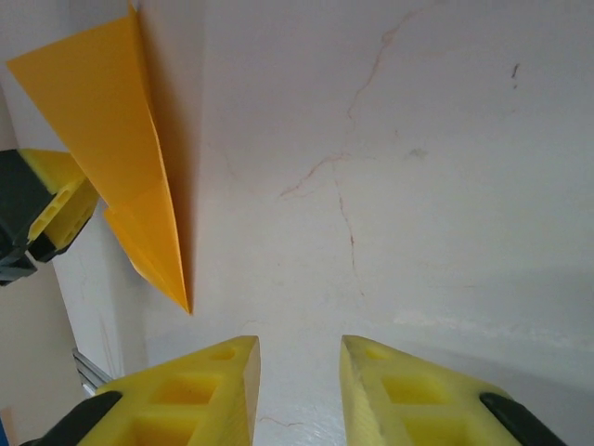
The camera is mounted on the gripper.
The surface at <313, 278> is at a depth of 7 in.
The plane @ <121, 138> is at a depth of 9 in.
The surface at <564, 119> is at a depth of 4 in.
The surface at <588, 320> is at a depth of 4 in.
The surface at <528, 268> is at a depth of 4 in.
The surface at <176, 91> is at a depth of 9 in.
